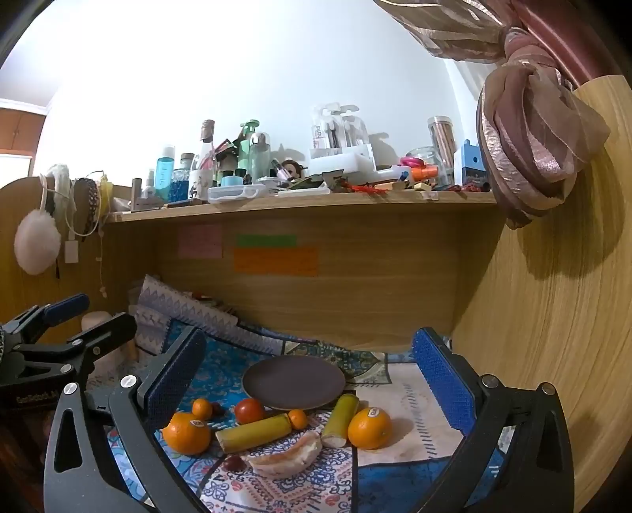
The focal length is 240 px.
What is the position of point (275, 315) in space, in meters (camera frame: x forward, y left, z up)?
(0.569, 0.080, -0.129)

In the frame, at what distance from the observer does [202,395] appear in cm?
37.4

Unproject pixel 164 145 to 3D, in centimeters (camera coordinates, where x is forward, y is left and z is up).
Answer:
(45.5, 34.0, 27.3)

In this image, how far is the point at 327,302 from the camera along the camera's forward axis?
54.0cm

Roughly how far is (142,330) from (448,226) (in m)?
0.707

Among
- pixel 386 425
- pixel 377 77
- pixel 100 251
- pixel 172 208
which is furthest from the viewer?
pixel 377 77

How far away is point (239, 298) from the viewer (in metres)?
0.583

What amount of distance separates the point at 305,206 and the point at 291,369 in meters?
0.348

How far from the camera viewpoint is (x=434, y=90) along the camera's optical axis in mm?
439

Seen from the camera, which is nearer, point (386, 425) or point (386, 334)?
point (386, 425)

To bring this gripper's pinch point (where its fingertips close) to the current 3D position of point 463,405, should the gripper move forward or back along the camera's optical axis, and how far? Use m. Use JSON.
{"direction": "back", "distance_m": 0.072}

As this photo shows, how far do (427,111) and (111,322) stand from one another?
666mm

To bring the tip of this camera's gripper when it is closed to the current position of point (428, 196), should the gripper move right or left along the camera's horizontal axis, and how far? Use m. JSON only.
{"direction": "right", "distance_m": 0.149}

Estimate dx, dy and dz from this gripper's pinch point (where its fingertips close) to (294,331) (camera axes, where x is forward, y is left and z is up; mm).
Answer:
(434, 35, -130)

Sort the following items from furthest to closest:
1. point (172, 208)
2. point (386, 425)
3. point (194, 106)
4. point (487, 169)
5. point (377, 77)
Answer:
point (194, 106), point (377, 77), point (172, 208), point (386, 425), point (487, 169)

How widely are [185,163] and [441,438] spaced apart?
25.13 inches

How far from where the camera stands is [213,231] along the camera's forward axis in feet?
1.889

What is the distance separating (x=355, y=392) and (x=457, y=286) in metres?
0.308

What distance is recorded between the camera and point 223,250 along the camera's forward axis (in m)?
0.577

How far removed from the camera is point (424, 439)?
252 millimetres

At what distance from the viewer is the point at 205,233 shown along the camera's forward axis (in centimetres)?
58.0

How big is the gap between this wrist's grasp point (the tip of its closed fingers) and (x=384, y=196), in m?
0.214

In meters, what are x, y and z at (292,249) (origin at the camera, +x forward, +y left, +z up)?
(0.542, 0.037, 0.027)

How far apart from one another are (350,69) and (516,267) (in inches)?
22.78

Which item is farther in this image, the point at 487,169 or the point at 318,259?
the point at 318,259

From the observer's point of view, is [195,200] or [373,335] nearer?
[195,200]

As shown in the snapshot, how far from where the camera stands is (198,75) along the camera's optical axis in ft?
1.818
